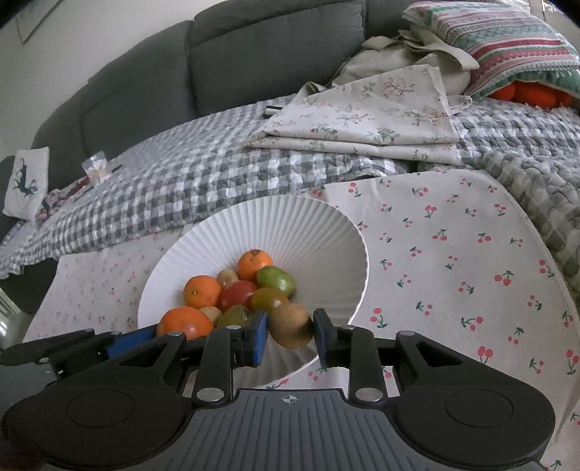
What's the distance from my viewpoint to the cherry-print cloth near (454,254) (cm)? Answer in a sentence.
The estimated depth of the cherry-print cloth near (454,254) from the camera is 20.9 centimetres.

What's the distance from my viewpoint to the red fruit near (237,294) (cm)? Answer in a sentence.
The estimated depth of the red fruit near (237,294) from the camera is 21.7 centimetres.

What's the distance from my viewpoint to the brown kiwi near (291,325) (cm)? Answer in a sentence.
The estimated depth of the brown kiwi near (291,325) from the camera is 12.4 centimetres.

